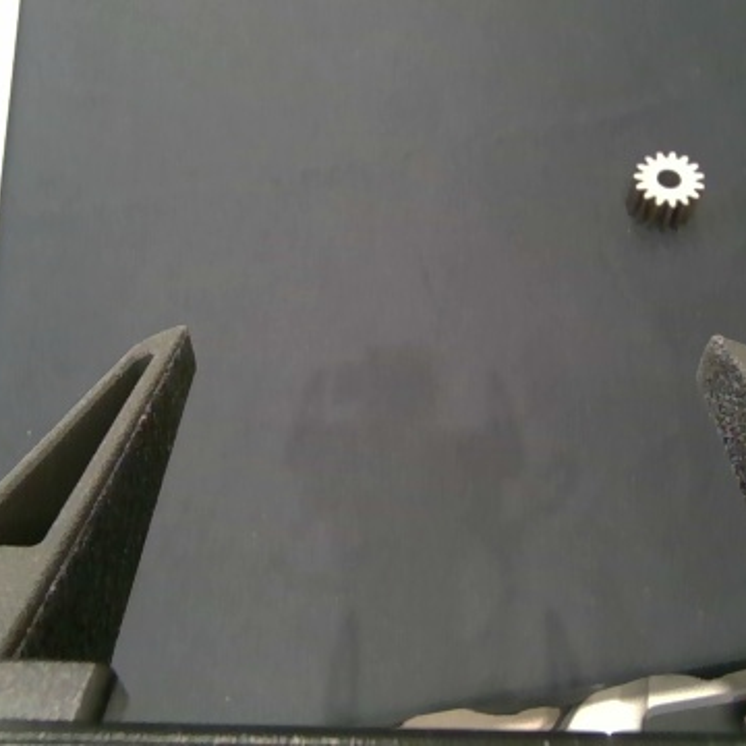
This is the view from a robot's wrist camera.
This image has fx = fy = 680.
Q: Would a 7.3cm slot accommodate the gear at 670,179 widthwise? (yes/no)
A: yes
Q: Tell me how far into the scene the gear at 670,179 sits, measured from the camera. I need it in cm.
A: 42.5cm
